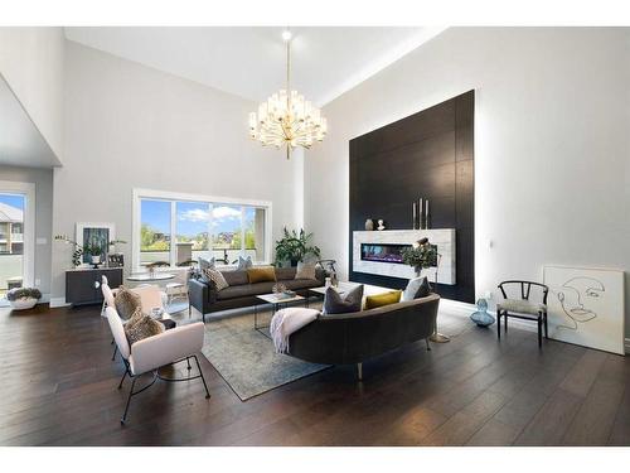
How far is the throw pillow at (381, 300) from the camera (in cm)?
282.7
